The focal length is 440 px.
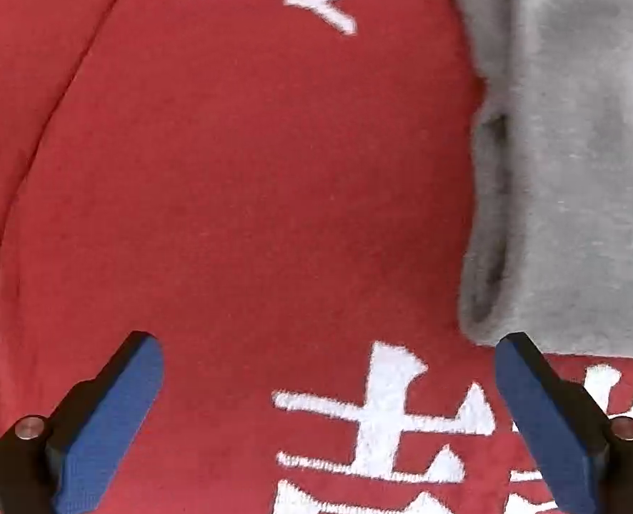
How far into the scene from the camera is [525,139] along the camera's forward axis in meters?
0.151

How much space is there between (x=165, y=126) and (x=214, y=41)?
4.6 cm

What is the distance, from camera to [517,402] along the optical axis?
3.72 inches

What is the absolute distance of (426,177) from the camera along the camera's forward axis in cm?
17.4

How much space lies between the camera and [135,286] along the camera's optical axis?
0.165 meters

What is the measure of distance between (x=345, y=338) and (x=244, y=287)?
0.140 feet

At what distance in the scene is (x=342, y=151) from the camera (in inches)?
6.81

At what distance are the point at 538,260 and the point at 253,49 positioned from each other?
148mm

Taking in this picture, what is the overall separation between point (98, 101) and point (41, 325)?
0.105 meters

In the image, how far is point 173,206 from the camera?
6.65 inches

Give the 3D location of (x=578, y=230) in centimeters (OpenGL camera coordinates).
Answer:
(10.4, 0.8, -15.3)

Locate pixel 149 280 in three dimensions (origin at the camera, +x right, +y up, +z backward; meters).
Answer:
(-0.065, -0.010, -0.165)

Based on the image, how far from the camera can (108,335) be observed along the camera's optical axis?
0.162 metres

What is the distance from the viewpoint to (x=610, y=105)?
0.158 metres

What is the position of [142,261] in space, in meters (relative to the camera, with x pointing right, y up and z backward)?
(-0.069, -0.003, -0.166)

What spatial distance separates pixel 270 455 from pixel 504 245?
122mm

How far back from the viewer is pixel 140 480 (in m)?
0.161

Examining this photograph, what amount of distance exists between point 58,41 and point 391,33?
0.169 meters
